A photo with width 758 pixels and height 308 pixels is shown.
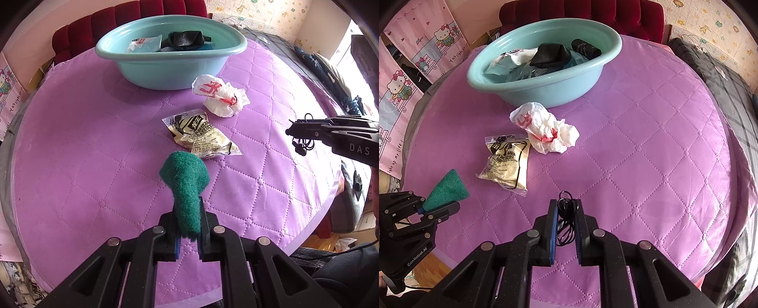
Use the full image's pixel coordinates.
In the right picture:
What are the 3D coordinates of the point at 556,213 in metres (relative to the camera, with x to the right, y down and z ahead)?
(-0.008, 0.041, 0.098)

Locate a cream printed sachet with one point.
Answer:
(506, 166)

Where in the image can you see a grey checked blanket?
(727, 92)

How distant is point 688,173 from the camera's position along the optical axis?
16.9cm

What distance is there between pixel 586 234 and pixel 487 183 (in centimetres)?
19.2

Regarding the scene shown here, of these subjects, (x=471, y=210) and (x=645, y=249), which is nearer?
(x=645, y=249)

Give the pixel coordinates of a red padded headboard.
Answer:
(592, 9)

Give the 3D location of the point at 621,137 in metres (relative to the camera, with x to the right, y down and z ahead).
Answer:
(0.077, -0.025, 0.208)

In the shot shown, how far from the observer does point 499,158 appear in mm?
201

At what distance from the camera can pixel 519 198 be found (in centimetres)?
19.6

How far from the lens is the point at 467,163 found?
0.23 metres

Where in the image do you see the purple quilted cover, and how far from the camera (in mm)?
[641,154], 193 mm

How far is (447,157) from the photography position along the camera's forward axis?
0.786 ft

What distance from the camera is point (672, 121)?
206mm

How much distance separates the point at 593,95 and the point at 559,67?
0.250 ft

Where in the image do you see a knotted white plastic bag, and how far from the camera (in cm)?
[543,132], 18.4 cm

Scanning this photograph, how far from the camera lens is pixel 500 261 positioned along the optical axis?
0.06m

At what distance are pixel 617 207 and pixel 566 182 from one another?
74 mm

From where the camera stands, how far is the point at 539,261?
61 millimetres

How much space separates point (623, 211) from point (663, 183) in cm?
7.0

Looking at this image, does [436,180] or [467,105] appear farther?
[467,105]

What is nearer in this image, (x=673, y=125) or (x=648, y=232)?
(x=648, y=232)

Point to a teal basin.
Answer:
(543,90)
